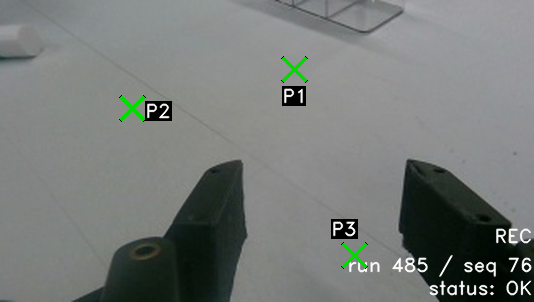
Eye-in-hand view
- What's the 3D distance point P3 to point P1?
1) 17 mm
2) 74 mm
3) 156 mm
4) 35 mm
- 3)
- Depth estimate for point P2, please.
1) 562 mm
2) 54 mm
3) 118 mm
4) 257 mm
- 4)
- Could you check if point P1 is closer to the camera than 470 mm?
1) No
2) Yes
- 2)
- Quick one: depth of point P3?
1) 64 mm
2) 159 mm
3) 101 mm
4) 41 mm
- 2)
